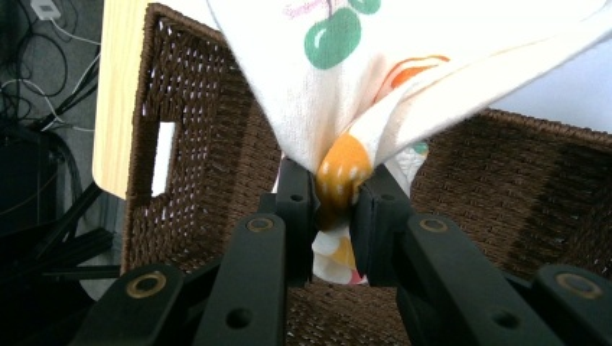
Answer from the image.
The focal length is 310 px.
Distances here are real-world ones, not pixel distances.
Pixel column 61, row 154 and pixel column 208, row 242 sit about 1303 mm from each other.
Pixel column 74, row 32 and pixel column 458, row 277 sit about 1584 mm from each other.
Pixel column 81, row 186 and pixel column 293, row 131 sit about 1597 mm from each other.
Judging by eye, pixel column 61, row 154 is 1318 mm from the camera.
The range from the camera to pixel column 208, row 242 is 403 mm.
